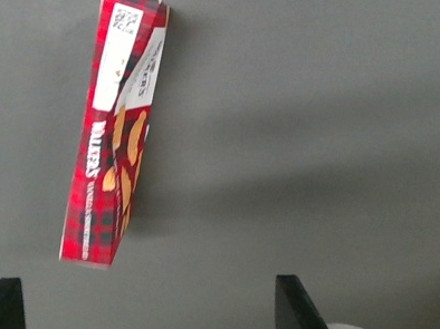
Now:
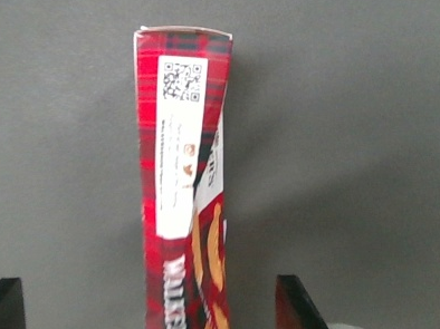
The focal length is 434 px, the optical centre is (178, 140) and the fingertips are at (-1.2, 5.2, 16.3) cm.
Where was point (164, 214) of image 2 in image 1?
[98, 95]
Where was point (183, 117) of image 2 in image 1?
[121, 42]
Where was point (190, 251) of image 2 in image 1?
[111, 123]
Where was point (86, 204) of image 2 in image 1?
[56, 92]
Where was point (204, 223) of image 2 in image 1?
[130, 118]
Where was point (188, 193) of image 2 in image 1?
[115, 86]
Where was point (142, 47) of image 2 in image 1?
out of view
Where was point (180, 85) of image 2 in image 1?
[123, 23]
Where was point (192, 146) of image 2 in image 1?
[123, 60]
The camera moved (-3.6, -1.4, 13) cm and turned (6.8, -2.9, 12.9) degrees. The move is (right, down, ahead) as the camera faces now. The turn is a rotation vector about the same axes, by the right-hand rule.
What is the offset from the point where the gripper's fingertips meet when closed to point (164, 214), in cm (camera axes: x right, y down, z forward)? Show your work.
In image 1: (98, 95)
Lens distortion: small
With the camera's turn undone = (98, 95) rotated by (-6.8, 2.9, -12.9) degrees = (118, 163)
Shift in y = 163 - 214 = -51 px
Pixels from centre = 163 - 140 = 23 px
Depth = (focal length · move down - pixels from centre · move ahead) / shift = (434 · (-1.4) - 23 · 13) / (-51) = (-607.6 - 299) / (-51) = -906.6 / (-51) = 17.8 cm
Right of the camera = (x - centre x) · depth / focal length = (164 - 178) · 17.8 / 434 = -0.6 cm
Down from the camera = (y - centre y) · depth / focal length = (214 - 140) · 17.8 / 434 = 3.0 cm
From the fingertips = (right, down, depth) - fingertips = (-0.6, 3.0, 17.8) - (-1.2, 5.2, 16.3) = (0.6, -2.2, 1.5) cm
Between the fingers? no
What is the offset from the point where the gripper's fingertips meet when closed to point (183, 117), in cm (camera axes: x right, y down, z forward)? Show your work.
In image 1: (121, 42)
Lens distortion: small
With the camera's turn undone = (121, 42) rotated by (-6.8, 2.9, -12.9) degrees = (130, 107)
Shift in x = 130 - 183 = -53 px
Pixels from centre = 130 - 178 = -48 px
Depth = (focal length · move right - pixels from centre · move ahead) / shift = (434 · (-3.6) - (-48) · 13) / (-53) = (-1562.4 - (-624)) / (-53) = -938.4 / (-53) = 17.7 cm
Right of the camera = (x - centre x) · depth / focal length = (183 - 178) · 17.7 / 434 = 0.2 cm
Down from the camera = (y - centre y) · depth / focal length = (117 - 140) · 17.7 / 434 = -0.9 cm
From the fingertips = (right, down, depth) - fingertips = (0.2, -0.9, 17.7) - (-1.2, 5.2, 16.3) = (1.4, -6.1, 1.4) cm
Between the fingers? no
